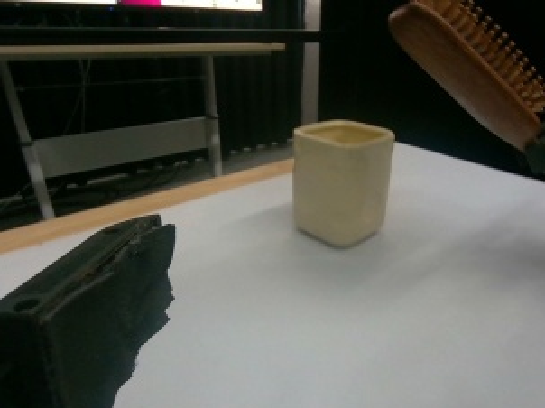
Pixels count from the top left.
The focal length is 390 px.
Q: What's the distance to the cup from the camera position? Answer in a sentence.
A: Judging by eye, the cup is 35.1 cm from the camera.
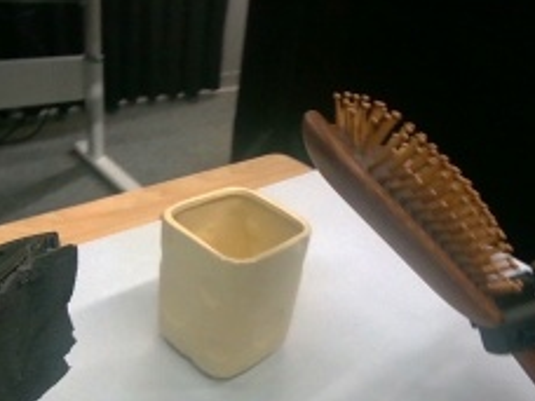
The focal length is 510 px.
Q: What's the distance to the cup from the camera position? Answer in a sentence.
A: Judging by eye, the cup is 40.5 cm from the camera.
